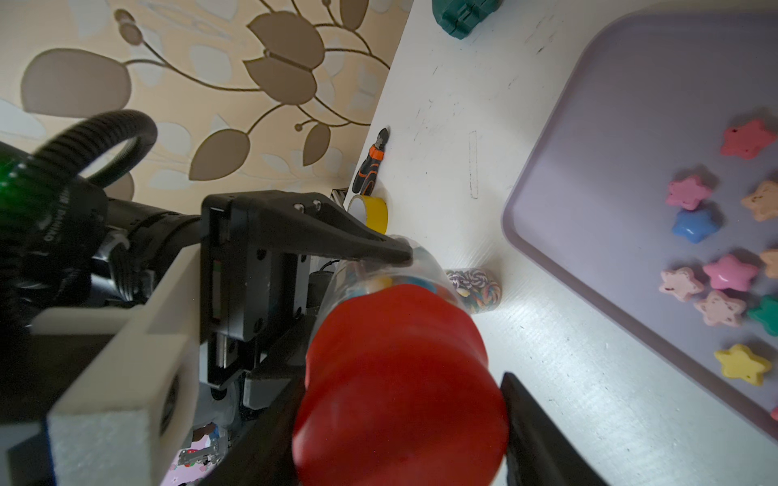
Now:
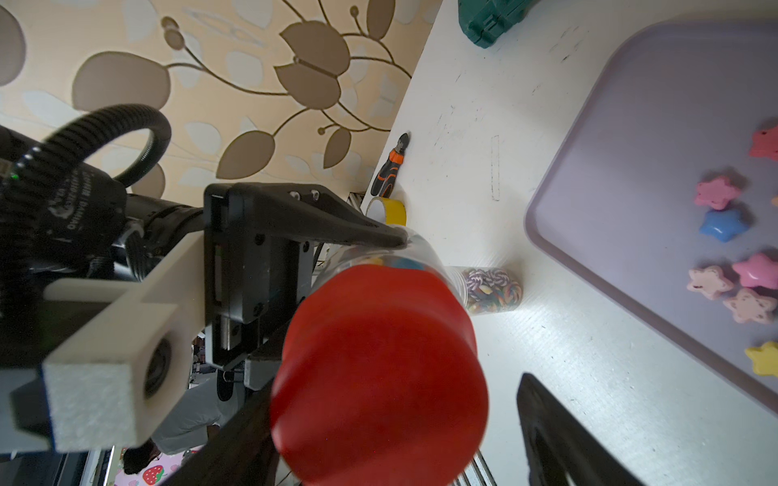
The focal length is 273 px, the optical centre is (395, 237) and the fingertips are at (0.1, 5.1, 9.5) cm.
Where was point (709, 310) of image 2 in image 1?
[680, 311]
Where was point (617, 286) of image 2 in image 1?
[592, 288]
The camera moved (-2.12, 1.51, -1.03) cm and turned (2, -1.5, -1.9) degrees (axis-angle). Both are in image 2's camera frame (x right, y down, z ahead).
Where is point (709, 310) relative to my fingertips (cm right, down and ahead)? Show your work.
In image 1: (680, 311)
Lens distortion: small
Corrected for the turn = (680, 311) rotated by (-2, 1.5, 1.9) degrees = (696, 334)
Disparity in y = 334 − 310 = 24 px
Pixels from centre = 334 − 237 = 97 px
Depth = (focal length × move down − pixels from centre × move ahead) / disparity = (273 × 1.51 − 97 × (-1.03)) / 24 = (412.23 − (-99.91)) / 24 = 512.14 / 24 = 21.3 cm
Right of the camera ≈ 24.6 cm
Down from the camera ≈ 5.3 cm
Offset = (right, down, depth) − fingertips = (24.6, 5.3, 21.3) − (0.1, 5.1, 9.5) = (24.5, 0.2, 11.8) cm
Is that point where the fingertips would close? no
